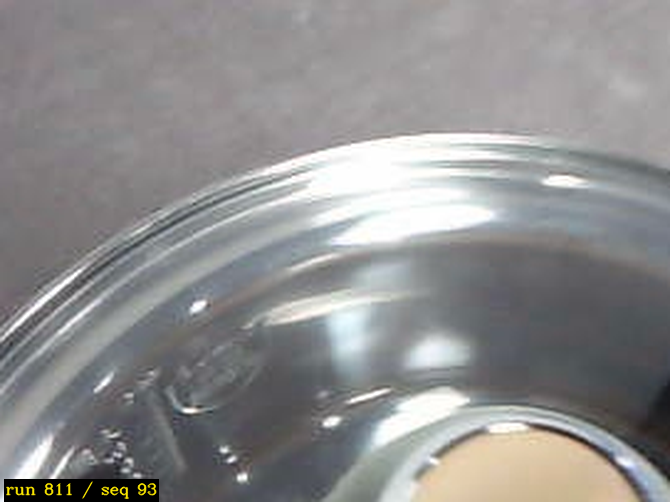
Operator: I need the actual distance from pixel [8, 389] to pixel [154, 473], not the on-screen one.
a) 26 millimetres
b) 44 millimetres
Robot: b)
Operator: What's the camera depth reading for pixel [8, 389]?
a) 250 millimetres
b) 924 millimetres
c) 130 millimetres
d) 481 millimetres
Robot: a)
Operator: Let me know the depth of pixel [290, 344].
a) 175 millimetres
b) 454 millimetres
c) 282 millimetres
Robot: c)
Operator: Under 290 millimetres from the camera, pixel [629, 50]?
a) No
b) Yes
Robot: a)
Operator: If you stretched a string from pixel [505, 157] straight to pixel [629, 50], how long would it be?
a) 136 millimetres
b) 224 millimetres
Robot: b)
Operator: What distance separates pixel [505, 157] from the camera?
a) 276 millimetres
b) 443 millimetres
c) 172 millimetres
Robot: a)
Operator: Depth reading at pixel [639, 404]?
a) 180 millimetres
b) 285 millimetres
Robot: b)
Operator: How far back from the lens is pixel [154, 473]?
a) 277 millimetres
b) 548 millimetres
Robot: a)
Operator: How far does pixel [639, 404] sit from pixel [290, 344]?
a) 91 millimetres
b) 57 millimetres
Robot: a)
